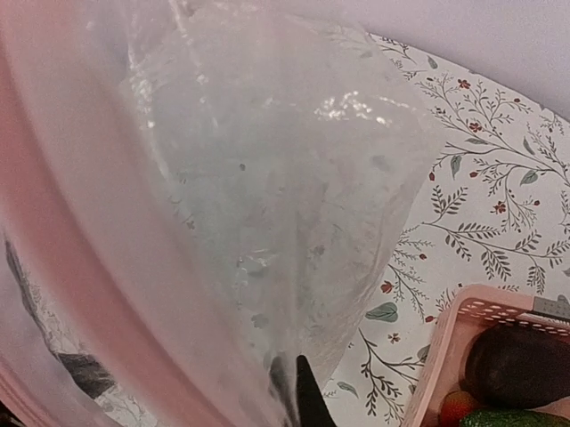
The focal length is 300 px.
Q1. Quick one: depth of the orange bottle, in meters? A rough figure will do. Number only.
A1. Not in view.

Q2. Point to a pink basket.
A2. column 453, row 356

